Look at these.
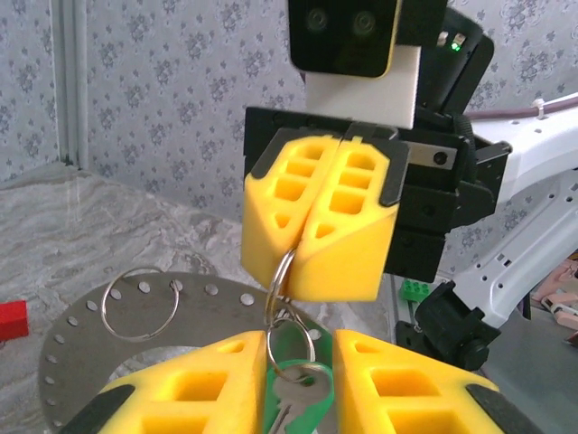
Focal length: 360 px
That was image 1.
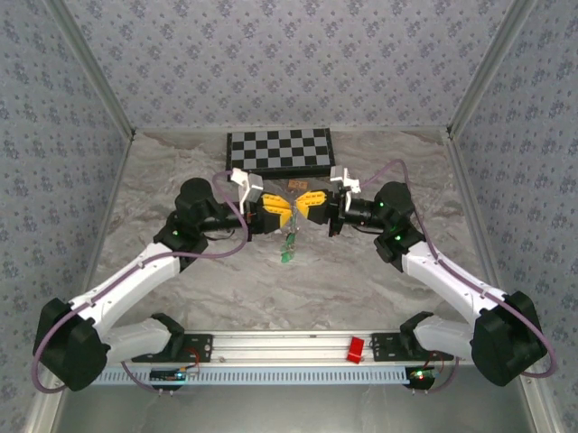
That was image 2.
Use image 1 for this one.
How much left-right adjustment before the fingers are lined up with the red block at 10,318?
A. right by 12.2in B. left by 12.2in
B
